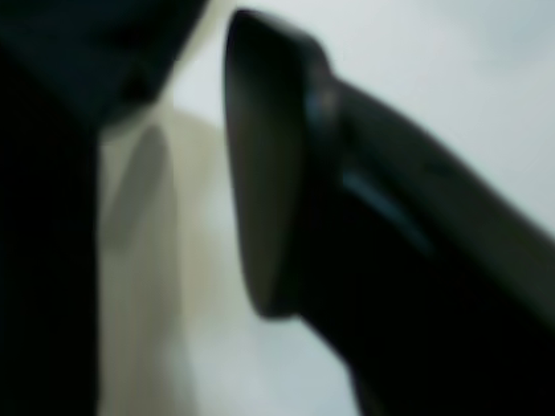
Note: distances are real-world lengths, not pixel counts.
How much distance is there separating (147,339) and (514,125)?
88 millimetres

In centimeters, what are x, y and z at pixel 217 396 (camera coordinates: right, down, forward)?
(-1.3, 3.7, 14.9)

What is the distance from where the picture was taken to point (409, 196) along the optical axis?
0.256 feet

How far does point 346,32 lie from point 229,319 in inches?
2.43

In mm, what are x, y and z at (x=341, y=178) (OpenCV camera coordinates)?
(6, -3, 83)

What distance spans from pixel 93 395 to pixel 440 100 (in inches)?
3.59

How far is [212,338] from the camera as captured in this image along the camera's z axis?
0.15 metres

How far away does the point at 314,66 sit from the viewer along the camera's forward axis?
8.8cm

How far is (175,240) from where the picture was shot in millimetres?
142

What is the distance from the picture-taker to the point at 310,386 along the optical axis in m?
0.16

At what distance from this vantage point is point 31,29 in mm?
125

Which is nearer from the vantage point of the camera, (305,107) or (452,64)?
(305,107)

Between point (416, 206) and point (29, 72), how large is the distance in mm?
78

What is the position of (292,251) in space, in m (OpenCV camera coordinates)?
(0.001, 0.005, 0.092)

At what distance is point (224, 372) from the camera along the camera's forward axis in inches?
5.88

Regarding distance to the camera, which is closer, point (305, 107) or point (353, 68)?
point (305, 107)

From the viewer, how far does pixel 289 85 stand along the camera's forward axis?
90 mm

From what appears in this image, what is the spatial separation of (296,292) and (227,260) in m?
0.05

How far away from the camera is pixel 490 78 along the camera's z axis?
164 mm
